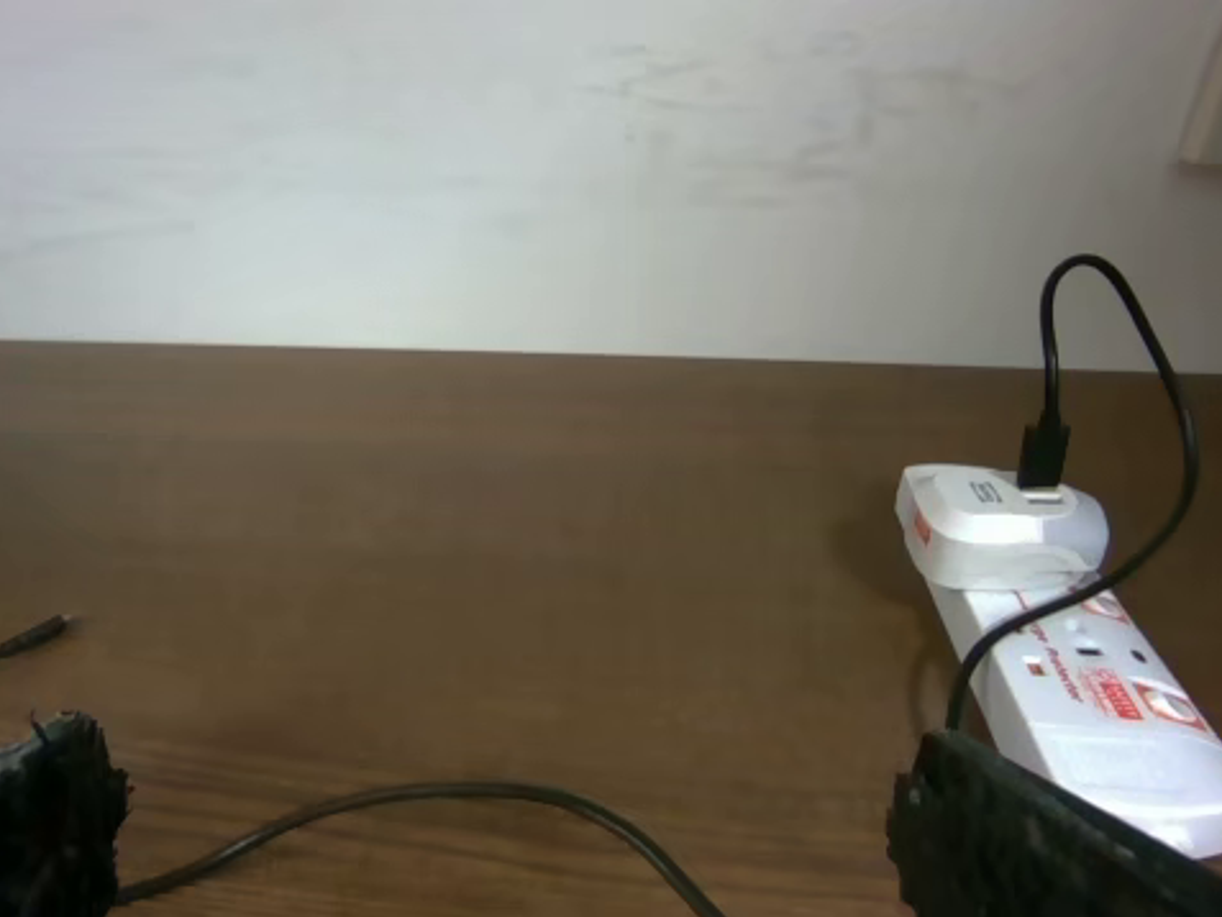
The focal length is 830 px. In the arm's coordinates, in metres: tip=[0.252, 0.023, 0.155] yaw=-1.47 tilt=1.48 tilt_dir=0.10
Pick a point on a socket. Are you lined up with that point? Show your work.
Socket: pixel (1090, 680)
Going straight down, the gripper lands: below the image
Offset right in the image: about 0.198 m
Offset up in the image: about 0.153 m
Image right, in the arm's axes = (cos(yaw), sin(yaw)) = (cos(-1.47), sin(-1.47)) = (0.101, -0.995)
Image up, in the arm's axes = (-sin(yaw), cos(yaw)) = (0.995, 0.101)
Move = offset right * image right + offset up * image up = 0.198 * (0.101, -0.995) + 0.153 * (0.995, 0.101) = (0.172, -0.182) m
Goal = tip + move = (0.252, 0.023) + (0.172, -0.182) = (0.424, -0.159) m
Length of the move = sqrt(0.172^2 + (-0.182)^2) = 0.250 m
Lined up (within 0.02 m)? 0.250 >= 0.02, so no
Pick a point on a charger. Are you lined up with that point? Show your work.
Charger: pixel (470, 792)
Going straight down, the gripper lands: below the image
Offset right in the image: about -0.023 m
Offset up in the image: about 0.131 m
Image right, in the arm's axes = (cos(yaw), sin(yaw)) = (cos(-1.47), sin(-1.47)) = (0.101, -0.995)
Image up, in the arm's axes = (-sin(yaw), cos(yaw)) = (0.995, 0.101)
Move = offset right * image right + offset up * image up = -0.023 * (0.101, -0.995) + 0.131 * (0.995, 0.101) = (0.128, 0.036) m
Goal = tip + move = (0.252, 0.023) + (0.128, 0.036) = (0.380, 0.059) m
Length of the move = sqrt(0.128^2 + 0.036^2) = 0.133 m
Lined up (within 0.02 m)? 0.133 >= 0.02, so no
